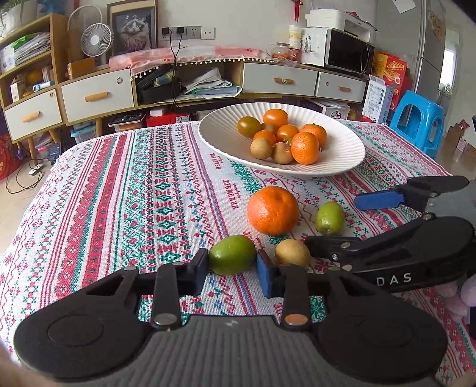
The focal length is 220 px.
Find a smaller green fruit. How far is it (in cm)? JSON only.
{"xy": [329, 218], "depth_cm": 17.5}
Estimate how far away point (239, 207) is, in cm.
21.2
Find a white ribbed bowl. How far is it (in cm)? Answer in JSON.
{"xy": [342, 149], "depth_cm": 25.2}
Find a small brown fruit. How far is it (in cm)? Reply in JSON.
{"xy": [292, 253], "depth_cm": 14.6}
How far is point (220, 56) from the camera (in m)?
0.90
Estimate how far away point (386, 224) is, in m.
0.20
